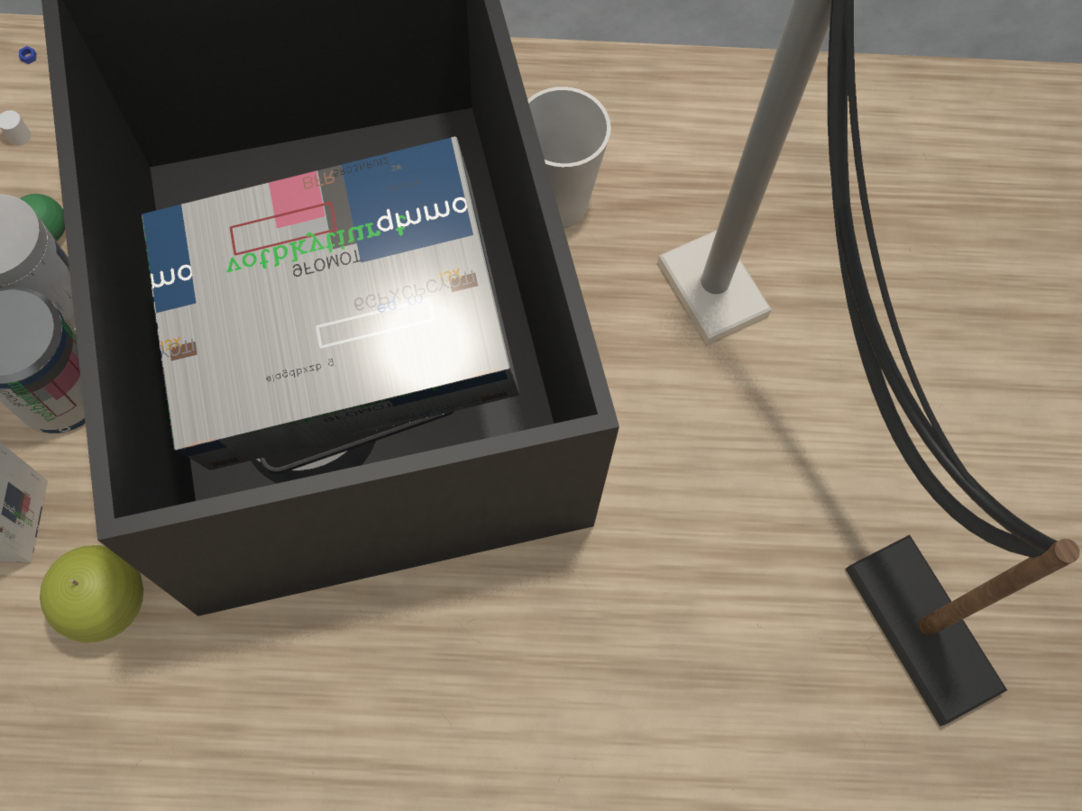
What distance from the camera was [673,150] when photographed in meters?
0.998

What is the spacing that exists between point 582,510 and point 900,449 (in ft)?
0.729

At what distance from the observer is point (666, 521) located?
0.877 m

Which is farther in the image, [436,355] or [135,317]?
[135,317]

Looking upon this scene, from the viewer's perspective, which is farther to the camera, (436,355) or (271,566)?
(271,566)

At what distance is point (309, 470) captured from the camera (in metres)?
0.835

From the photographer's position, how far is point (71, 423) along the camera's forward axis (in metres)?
0.878

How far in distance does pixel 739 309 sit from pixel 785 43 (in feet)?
0.997

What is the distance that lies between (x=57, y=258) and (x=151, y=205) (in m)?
0.109

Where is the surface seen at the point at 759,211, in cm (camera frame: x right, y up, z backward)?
(18.6, 16.6, -97.8)

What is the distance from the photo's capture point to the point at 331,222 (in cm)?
74.5

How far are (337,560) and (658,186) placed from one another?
0.427 metres

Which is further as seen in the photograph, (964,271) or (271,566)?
(964,271)

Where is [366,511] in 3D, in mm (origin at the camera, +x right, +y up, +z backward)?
(-107, -65, -704)

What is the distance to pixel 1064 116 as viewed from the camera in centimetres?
102.1

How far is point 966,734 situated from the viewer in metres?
0.825

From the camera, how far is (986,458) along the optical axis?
35.51 inches

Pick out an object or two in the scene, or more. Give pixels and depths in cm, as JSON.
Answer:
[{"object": "cap", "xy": [14, 128], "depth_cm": 96.3}, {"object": "can", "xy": [39, 362], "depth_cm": 79.5}]
